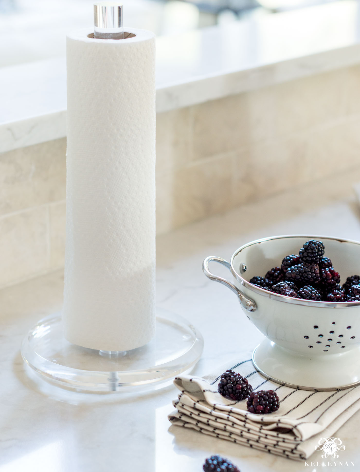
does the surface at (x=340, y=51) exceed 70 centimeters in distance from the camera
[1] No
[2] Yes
2
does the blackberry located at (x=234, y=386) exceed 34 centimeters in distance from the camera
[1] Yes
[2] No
1
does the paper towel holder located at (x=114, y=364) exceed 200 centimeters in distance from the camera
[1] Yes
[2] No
2
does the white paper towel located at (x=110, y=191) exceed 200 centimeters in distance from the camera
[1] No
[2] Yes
1
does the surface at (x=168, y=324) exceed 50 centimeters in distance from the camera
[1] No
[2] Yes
2
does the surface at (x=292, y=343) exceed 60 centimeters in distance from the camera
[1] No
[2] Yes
2
